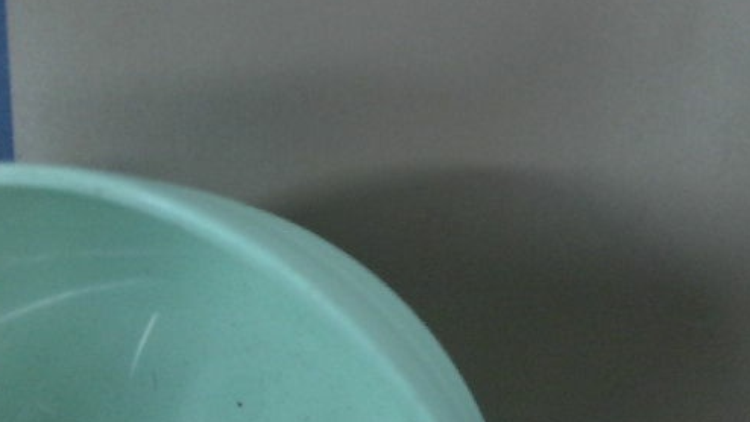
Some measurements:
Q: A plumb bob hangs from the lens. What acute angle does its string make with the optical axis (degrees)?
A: Approx. 9 deg
